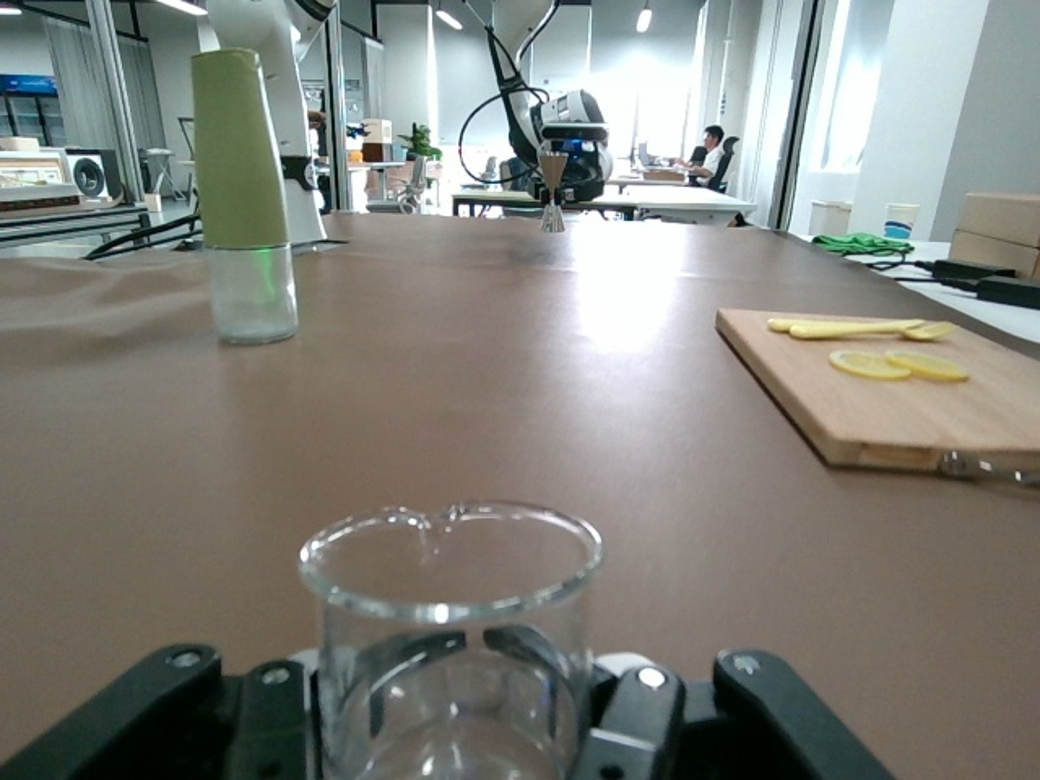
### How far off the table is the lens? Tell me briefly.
It's 164 millimetres up.

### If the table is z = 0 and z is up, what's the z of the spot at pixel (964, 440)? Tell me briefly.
It's 18 millimetres up.

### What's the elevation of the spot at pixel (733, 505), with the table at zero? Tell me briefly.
It's 0 millimetres up.

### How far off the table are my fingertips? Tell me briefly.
The tips are 49 millimetres up.

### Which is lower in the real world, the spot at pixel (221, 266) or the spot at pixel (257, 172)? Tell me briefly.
It's the spot at pixel (221, 266).

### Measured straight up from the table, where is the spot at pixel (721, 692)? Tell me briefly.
Its height is 71 millimetres.

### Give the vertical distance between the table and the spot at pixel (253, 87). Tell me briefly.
It's 208 millimetres up.

